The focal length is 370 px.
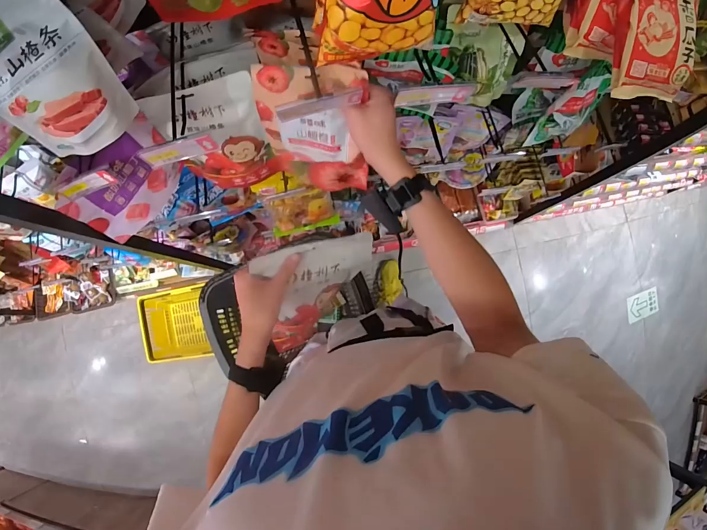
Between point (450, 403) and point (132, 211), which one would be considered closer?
point (450, 403)

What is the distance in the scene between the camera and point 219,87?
435 millimetres

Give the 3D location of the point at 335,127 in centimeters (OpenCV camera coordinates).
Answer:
(-2.1, -19.5, 49.3)

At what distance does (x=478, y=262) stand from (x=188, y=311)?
1463mm

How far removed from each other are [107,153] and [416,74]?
1.567 ft

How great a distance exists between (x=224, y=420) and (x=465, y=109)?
77.5 cm

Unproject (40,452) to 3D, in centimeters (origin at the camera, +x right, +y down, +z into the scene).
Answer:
(-200.7, 128.5, 150.1)

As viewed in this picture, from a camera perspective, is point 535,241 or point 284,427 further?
point 535,241

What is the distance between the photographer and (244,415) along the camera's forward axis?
461 mm

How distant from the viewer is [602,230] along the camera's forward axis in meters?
1.576

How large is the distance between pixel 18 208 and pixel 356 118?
1.842ft

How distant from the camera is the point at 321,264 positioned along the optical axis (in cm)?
55.7

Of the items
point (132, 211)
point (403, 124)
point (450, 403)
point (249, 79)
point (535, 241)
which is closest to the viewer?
point (450, 403)

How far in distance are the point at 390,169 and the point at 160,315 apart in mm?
1367

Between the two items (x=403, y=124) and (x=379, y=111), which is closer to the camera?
(x=379, y=111)

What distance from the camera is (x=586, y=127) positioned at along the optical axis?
0.757 m

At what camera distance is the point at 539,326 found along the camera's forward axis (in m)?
1.584

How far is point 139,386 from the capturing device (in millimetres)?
1507

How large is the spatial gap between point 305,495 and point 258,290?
332mm

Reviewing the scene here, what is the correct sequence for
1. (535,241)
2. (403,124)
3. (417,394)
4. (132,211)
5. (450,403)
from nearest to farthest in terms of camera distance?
(450,403) → (417,394) → (132,211) → (403,124) → (535,241)

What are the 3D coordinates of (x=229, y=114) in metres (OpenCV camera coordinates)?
(-0.178, -0.223, 0.485)

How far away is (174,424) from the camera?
4.968 ft

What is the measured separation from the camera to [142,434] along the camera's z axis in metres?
1.510
